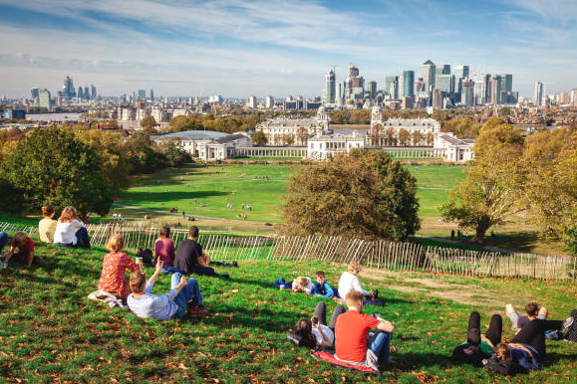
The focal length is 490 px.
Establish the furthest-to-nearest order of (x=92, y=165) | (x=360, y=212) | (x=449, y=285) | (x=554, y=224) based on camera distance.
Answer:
(x=92, y=165) → (x=554, y=224) → (x=360, y=212) → (x=449, y=285)

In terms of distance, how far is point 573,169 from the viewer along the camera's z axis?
1278 inches

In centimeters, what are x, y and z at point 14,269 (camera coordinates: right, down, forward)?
(-575, 162, 1037)

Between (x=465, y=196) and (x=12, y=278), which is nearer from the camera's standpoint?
(x=12, y=278)

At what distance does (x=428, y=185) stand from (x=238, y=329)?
68885 millimetres

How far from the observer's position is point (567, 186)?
3232cm

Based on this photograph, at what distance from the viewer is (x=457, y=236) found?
37.8m

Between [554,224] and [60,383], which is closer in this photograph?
[60,383]

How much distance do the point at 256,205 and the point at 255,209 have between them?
293cm

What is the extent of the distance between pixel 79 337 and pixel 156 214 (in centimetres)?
3938

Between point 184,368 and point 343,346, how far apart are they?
2.34 metres

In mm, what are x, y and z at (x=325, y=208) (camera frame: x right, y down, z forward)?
(1813, 809, 24063)

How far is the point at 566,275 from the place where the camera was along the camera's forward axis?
60.4 feet

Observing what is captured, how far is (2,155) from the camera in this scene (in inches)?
1805

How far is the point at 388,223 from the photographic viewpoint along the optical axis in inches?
1052

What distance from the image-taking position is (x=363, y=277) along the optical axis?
16063 mm

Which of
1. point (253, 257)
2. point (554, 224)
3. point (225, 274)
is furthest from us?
point (554, 224)

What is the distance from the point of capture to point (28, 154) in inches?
1336

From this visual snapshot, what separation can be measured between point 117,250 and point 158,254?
274 centimetres

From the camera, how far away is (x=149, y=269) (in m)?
12.2

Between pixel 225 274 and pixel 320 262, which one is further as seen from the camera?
pixel 320 262

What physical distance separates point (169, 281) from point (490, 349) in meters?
6.74

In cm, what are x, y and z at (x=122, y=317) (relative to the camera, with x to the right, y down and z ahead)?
(-288, 219, 854)
